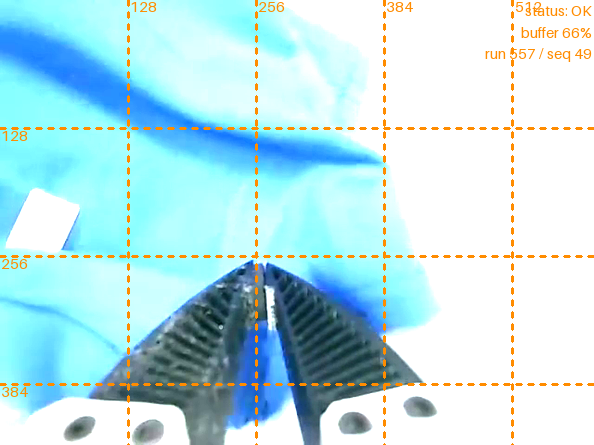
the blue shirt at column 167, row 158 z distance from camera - 151 millimeters.
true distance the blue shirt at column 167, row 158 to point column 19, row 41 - 58 millimeters.
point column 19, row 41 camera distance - 136 millimeters.
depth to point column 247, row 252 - 158 millimeters.
